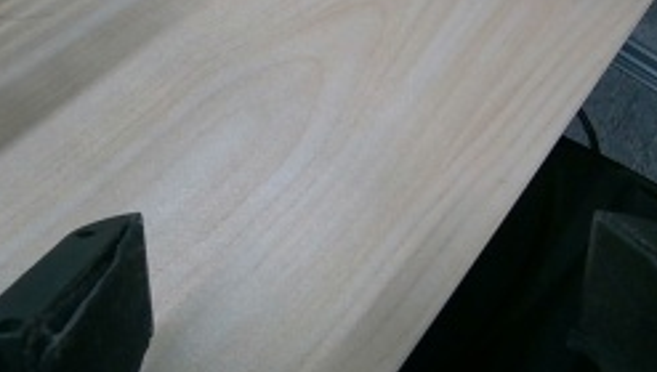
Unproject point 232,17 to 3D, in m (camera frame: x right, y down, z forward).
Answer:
(-0.026, -0.046, 0.157)

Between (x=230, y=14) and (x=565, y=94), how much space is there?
0.317ft

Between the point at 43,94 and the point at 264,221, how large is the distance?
0.199 ft

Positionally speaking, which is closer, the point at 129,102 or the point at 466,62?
the point at 129,102

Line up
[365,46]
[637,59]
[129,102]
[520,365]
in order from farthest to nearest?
1. [637,59]
2. [520,365]
3. [365,46]
4. [129,102]

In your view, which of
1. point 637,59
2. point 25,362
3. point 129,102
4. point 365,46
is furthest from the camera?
point 637,59

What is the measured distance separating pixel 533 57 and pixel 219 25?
0.091 meters

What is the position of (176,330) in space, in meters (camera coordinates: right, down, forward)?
(-0.030, 0.029, 0.114)

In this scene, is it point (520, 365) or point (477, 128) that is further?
point (520, 365)

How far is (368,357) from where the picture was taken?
0.118m

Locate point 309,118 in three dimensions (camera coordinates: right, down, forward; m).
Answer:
(-0.005, -0.017, 0.145)

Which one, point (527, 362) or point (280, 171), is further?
point (527, 362)

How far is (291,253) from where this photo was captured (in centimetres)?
12.6

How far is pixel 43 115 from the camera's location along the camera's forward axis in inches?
5.22

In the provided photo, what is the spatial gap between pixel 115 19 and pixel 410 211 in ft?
0.296

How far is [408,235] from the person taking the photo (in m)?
0.134

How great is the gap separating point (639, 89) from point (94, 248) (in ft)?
4.134

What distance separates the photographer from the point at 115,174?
12.9cm

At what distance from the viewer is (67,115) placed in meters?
0.134

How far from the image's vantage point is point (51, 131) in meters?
0.131

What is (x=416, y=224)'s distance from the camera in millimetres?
136

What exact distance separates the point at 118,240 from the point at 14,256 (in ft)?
0.156

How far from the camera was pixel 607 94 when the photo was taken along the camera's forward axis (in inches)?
44.24
